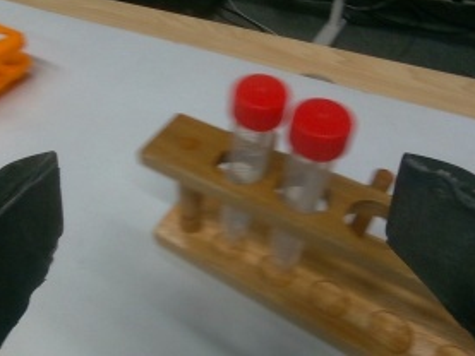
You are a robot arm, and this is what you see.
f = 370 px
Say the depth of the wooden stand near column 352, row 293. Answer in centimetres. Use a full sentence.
The wooden stand near column 352, row 293 has a depth from the camera of 19 cm.
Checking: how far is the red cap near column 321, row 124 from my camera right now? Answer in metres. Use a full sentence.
Looking through the camera, the red cap near column 321, row 124 is about 0.12 m away.
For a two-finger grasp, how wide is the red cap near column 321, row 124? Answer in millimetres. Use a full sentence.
Side to side, the width of the red cap near column 321, row 124 is about 17 mm.
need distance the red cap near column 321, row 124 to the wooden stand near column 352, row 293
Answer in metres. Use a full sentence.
As the crow flies, the red cap near column 321, row 124 to the wooden stand near column 352, row 293 is 0.12 m.
